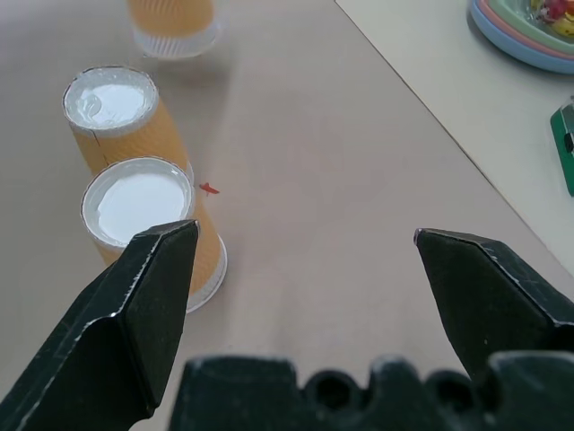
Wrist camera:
deeper of the spot at (184, 227) and the spot at (554, 235): spot at (554, 235)
more remote of the spot at (439, 164) and the spot at (172, 308): spot at (439, 164)
camera proximity the spot at (103, 230) vs the spot at (162, 377): spot at (162, 377)
the spot at (213, 27) distance from viewpoint (mm): 326
the spot at (554, 235) to the spot at (103, 230) straight line (mm): 321
Distance (the spot at (213, 27), the spot at (184, 227)) (mm): 295
measured distance the spot at (439, 164) to the spot at (162, 377) (mm): 296
